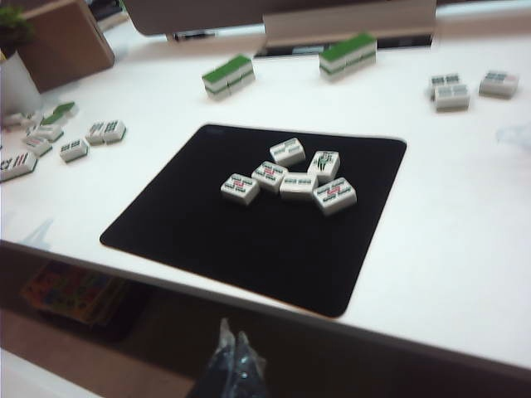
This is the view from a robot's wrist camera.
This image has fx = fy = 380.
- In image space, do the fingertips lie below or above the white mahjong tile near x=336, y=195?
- below
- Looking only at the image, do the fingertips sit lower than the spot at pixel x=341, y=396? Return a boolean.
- false
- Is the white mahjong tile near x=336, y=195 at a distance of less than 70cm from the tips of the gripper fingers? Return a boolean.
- true
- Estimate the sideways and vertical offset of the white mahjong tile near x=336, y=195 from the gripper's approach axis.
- right 8.2cm and down 15.5cm
